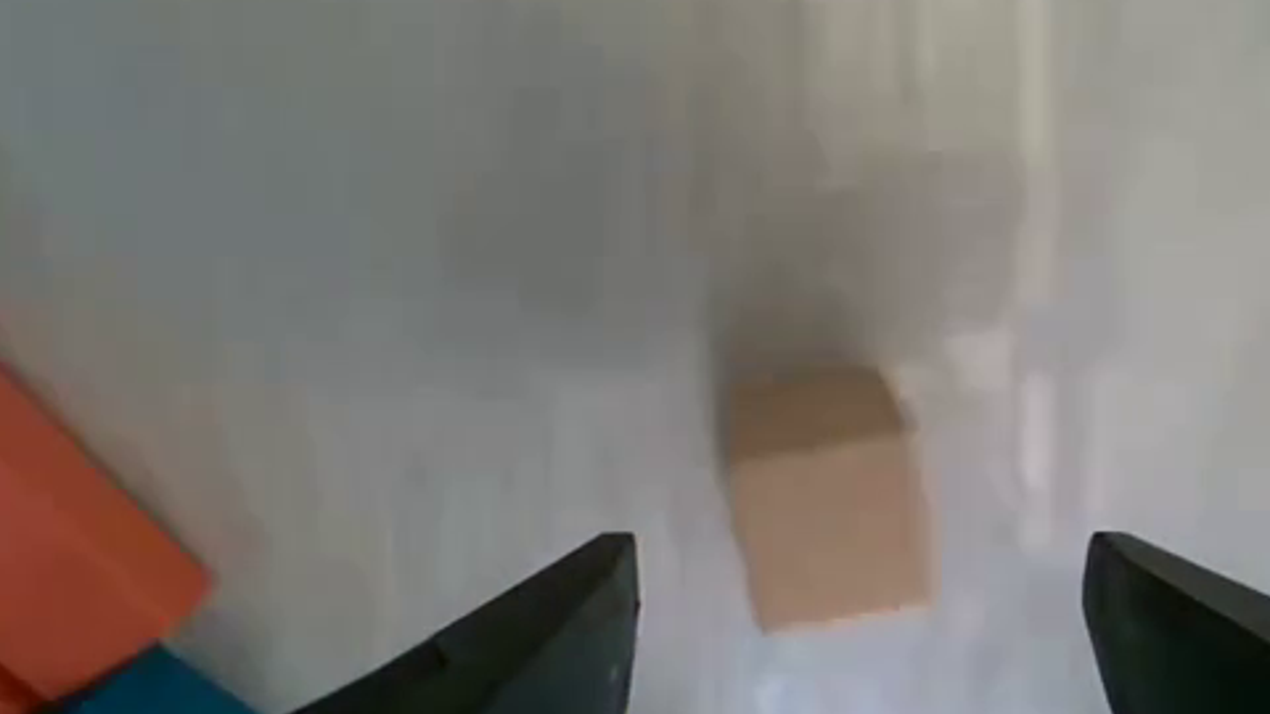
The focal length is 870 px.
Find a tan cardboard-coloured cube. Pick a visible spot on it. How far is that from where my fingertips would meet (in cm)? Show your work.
Where the fingertips would meet: pixel (849, 582), depth ≈ 10.9 cm
Tan cardboard-coloured cube: pixel (821, 464), depth ≈ 12.5 cm
Ahead = object depth − fingertip depth = 12.5 − 10.9 = 1.6 cm
Right of the fingertips ≈ -0.2 cm
Down from the fingertips ≈ -1.4 cm
Distance = √(ahead² + right² + down²) = √(1.6² + (-0.2)² + (-1.4)²) = 2.1 cm
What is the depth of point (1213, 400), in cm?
15.8
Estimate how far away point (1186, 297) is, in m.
0.150
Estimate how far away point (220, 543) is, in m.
0.155
